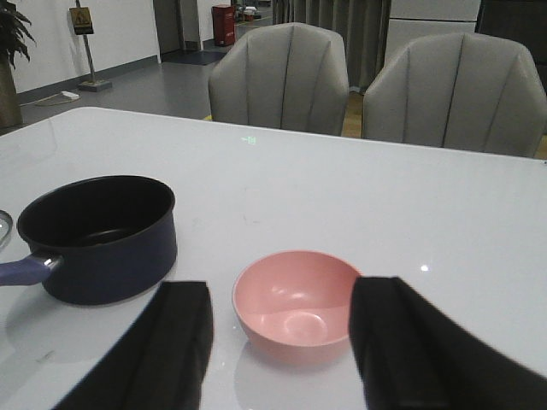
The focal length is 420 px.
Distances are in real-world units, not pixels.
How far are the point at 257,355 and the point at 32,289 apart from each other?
0.928 ft

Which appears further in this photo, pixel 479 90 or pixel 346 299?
pixel 479 90

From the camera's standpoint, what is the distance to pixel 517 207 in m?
0.654

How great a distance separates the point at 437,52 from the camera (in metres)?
1.242

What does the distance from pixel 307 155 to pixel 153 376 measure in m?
0.787

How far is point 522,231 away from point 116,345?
643 millimetres

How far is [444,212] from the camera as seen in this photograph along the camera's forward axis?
0.646 meters

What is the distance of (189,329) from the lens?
9.0 centimetres

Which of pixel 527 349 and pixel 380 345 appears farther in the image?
pixel 527 349

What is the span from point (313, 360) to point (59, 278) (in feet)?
0.905

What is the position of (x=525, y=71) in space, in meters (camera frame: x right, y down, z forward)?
(0.672, -0.328, 1.122)

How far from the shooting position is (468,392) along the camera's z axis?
2.54 inches

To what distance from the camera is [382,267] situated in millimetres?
527

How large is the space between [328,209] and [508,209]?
0.899ft

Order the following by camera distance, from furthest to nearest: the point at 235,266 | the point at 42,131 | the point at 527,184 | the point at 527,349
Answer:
the point at 42,131
the point at 527,184
the point at 235,266
the point at 527,349

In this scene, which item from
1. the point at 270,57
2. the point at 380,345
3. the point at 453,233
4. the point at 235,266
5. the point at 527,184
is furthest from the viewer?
the point at 270,57

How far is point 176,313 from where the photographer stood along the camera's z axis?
95 mm

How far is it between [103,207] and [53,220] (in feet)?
0.225

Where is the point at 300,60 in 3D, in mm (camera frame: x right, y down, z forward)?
(98, -452, 1413)

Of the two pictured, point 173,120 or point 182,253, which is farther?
point 173,120

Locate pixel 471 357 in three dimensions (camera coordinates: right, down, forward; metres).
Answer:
(0.034, 0.027, 0.071)

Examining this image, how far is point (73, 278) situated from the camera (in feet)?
1.452

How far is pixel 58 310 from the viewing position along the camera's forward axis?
18.26 inches
